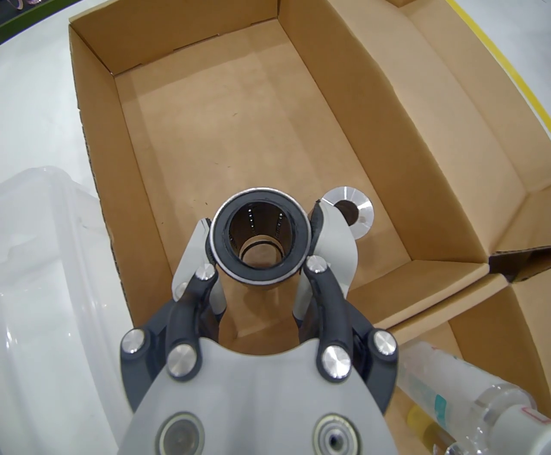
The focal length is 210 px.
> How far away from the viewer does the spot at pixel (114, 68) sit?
21.4 centimetres
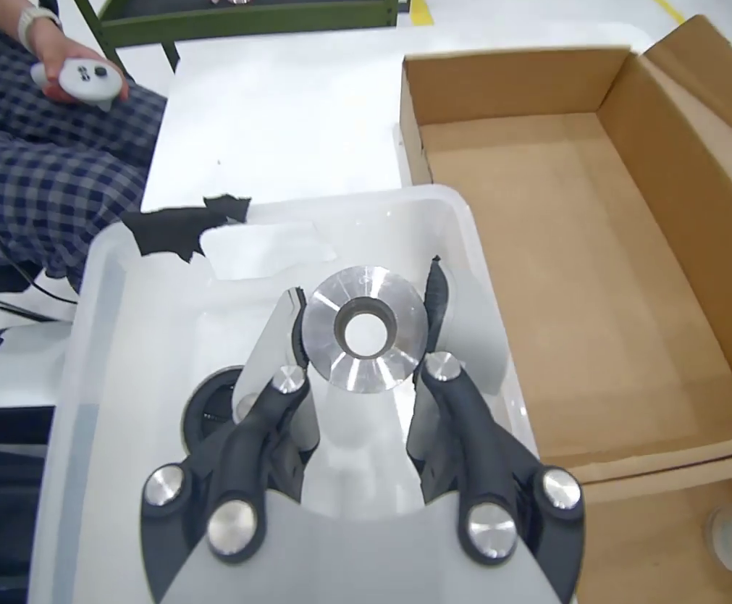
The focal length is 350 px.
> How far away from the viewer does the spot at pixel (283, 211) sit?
18.3 centimetres
